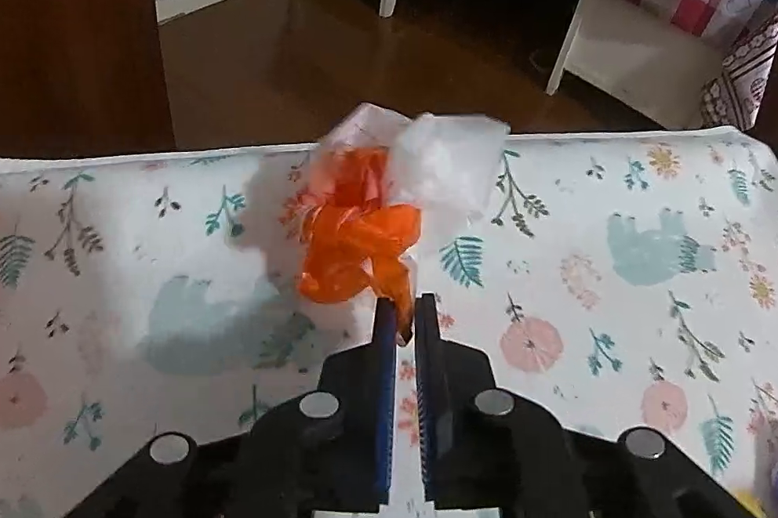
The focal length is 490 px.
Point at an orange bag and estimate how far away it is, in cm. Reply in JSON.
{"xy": [360, 240], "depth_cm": 12.4}
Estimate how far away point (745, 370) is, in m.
0.16
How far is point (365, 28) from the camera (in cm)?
126.5
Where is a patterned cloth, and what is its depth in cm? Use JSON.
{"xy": [656, 279], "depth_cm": 18.5}
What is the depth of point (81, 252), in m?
0.14
